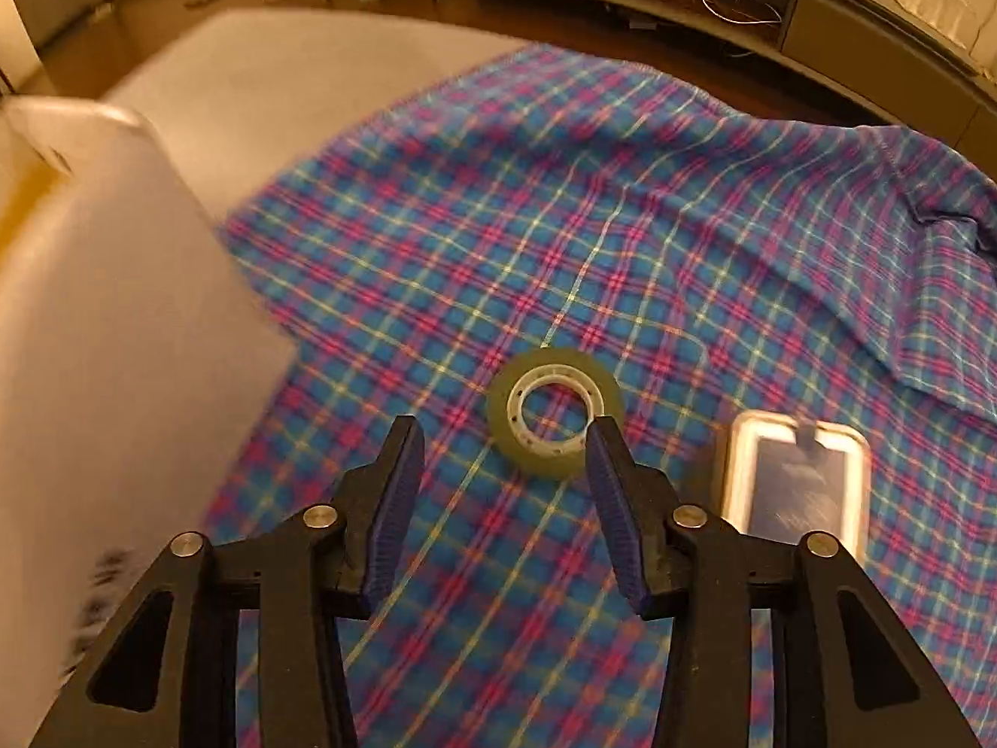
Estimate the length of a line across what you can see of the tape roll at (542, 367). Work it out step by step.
Actual span ~ 4.8 cm
Edge pixels: (508, 457), (595, 358)
Span in the image = sqrt((595 - 508)**2 + (457 - 358)**2) = 132 px
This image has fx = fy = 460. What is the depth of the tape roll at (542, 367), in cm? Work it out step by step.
Depth = focal length * actual span / span in the image = 460 * 4.8 / 132 = 16.7 cm
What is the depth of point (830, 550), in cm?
5.8
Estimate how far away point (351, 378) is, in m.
0.171
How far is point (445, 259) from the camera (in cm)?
19.7
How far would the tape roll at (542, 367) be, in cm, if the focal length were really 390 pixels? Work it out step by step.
Depth = focal length * actual span / span in the image = 390 * 4.8 / 132 = 14.2 cm
